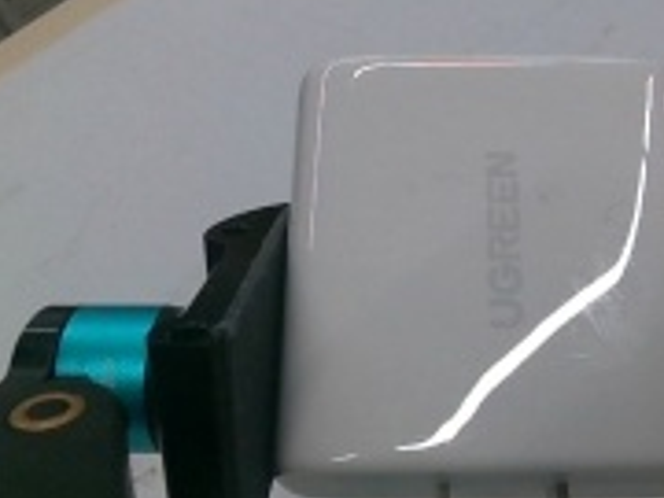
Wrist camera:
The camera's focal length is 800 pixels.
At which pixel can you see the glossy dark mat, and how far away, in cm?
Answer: I can't find the glossy dark mat in this picture.
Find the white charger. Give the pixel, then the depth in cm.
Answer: [492, 296], 7.7 centimeters
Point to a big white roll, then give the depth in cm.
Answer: This photo doesn't show any big white roll.
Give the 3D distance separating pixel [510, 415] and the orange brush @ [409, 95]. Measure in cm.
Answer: I can't find the orange brush in this picture.
